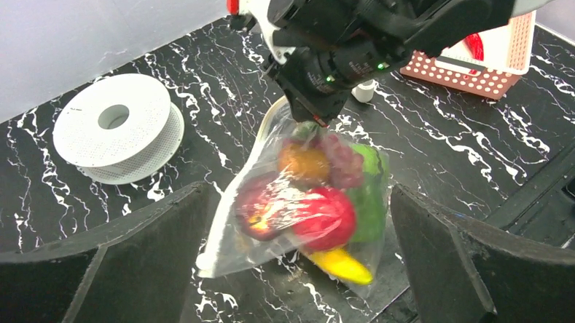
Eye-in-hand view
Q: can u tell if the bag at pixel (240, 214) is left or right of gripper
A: That's left.
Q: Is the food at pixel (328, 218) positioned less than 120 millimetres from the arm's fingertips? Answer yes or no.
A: no
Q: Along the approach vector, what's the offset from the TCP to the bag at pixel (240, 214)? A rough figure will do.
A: About 9 centimetres.
